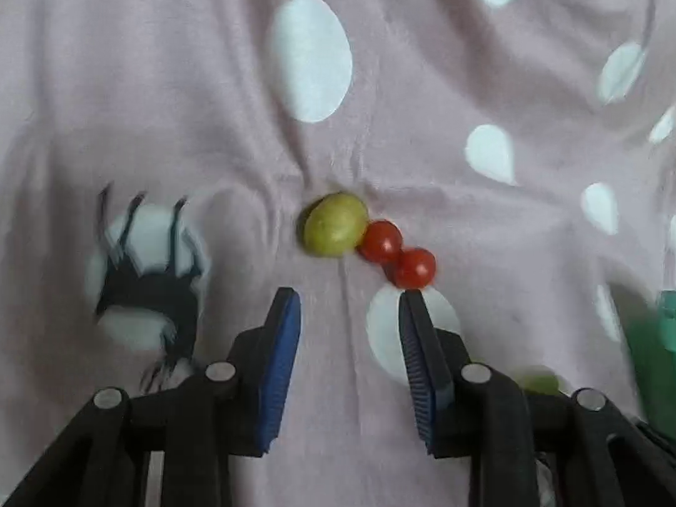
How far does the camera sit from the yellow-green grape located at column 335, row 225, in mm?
roughly 222 mm

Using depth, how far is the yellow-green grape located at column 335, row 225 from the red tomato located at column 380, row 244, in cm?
roughly 3.4 cm

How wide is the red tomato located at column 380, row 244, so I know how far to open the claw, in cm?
roughly 2.5 cm

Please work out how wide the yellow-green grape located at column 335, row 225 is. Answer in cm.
roughly 3.5 cm

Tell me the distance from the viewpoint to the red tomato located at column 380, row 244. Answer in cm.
roughly 23.7 cm

